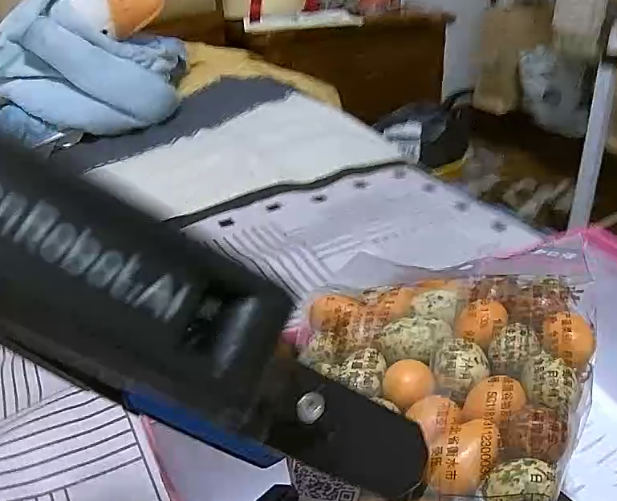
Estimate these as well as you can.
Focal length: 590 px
distance from the bag located at (474, 415) to the blue plush goose located at (81, 54)? A rough figure will do. Reply in plain English.
Answer: Roughly 86 centimetres in a straight line.
Find the depth of the blue plush goose located at (81, 54). A rough figure will do. Reply in plain English.
Answer: 82 centimetres or so.
Find the depth of the bag located at (474, 415). A rough figure will do. Reply in plain English.
Answer: 13 centimetres.
Please determine whether the spot at pixel (505, 361) is closer to the camera than the spot at pixel (328, 58). Reply YES or NO.
Answer: YES.
Who is nearer to the camera, the spot at pixel (511, 324) or the spot at pixel (383, 7)? Reply in plain English.
Answer: The spot at pixel (511, 324), I think.
